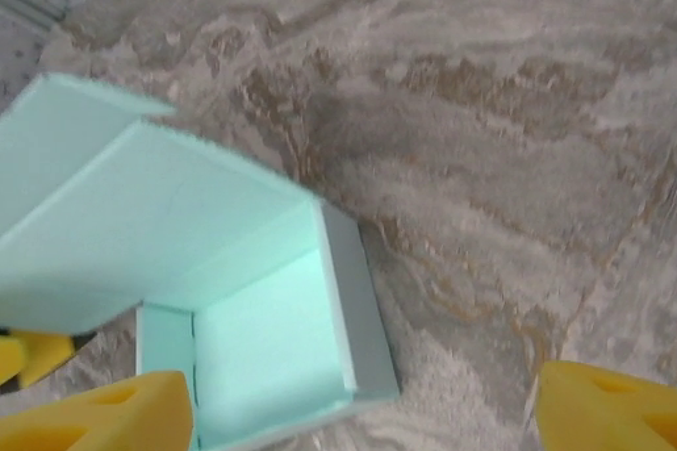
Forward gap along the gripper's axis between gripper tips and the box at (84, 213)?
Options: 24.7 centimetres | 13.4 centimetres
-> 13.4 centimetres
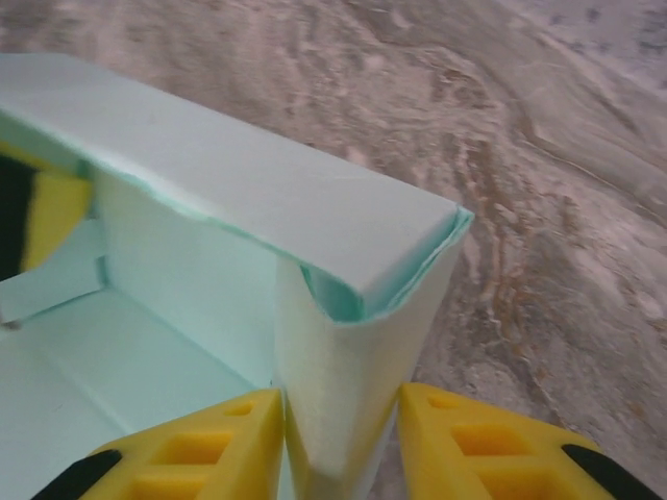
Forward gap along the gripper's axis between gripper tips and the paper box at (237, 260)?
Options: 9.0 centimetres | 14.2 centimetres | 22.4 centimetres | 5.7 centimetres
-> 5.7 centimetres
